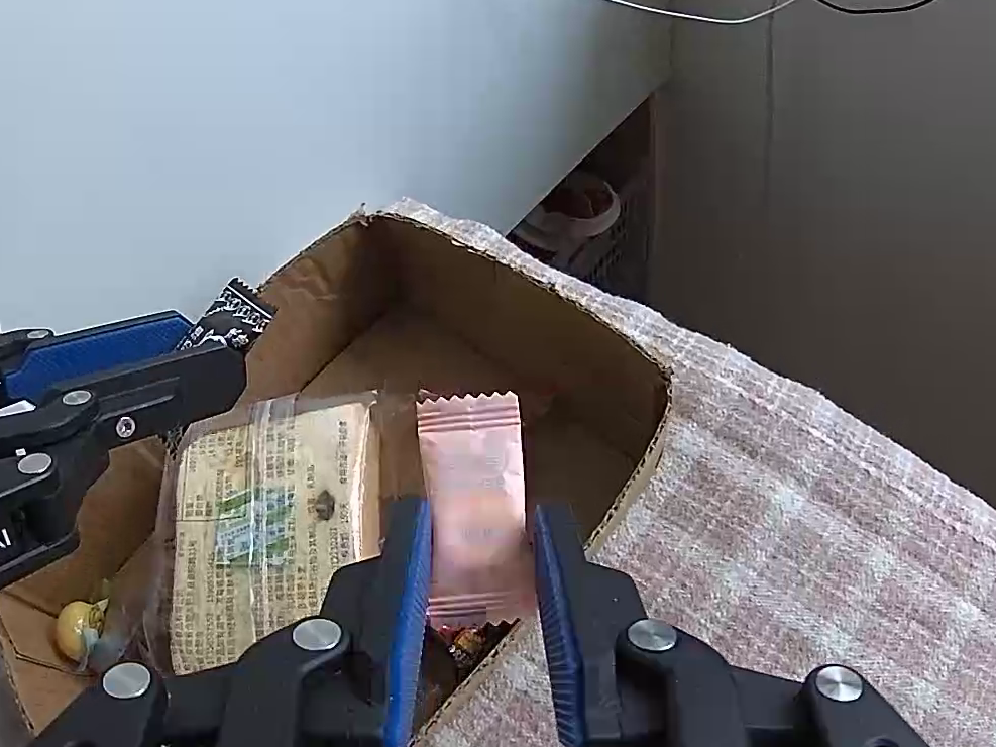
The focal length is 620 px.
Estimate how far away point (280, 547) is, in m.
0.196
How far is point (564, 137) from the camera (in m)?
0.506
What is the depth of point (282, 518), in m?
0.202
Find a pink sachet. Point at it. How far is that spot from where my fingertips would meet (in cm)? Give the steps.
Where the fingertips would meet: at (478, 536), depth ≈ 12.9 cm
Pink sachet: at (473, 495), depth ≈ 12.7 cm
Ahead = object depth - fingertip depth = 12.7 - 12.9 = -0.2 cm
Right of the fingertips ≈ -0.1 cm
Down from the fingertips ≈ -1.0 cm
Distance = sqrt(ahead^2 + right^2 + down^2) = sqrt((-0.2)^2 + (-0.1)^2 + (-1.0)^2) = 1.0 cm
